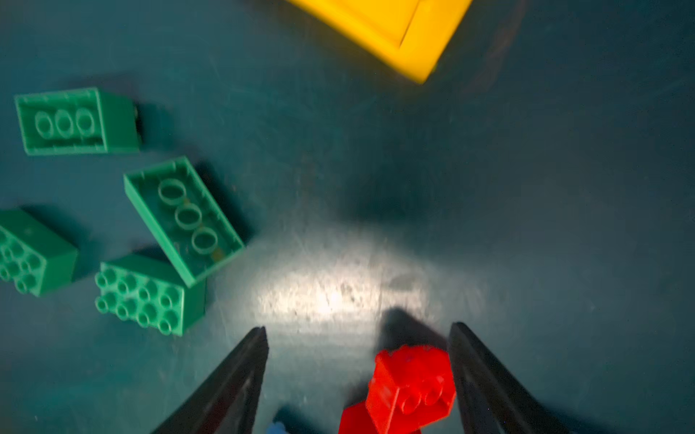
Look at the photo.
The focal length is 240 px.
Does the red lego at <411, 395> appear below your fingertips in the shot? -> Yep.
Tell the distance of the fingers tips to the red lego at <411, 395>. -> About 6.4 cm.
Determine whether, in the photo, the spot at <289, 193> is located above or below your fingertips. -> Above.
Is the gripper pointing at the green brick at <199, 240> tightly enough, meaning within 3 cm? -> Nope.
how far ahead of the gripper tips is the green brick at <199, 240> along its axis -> About 5.5 cm.
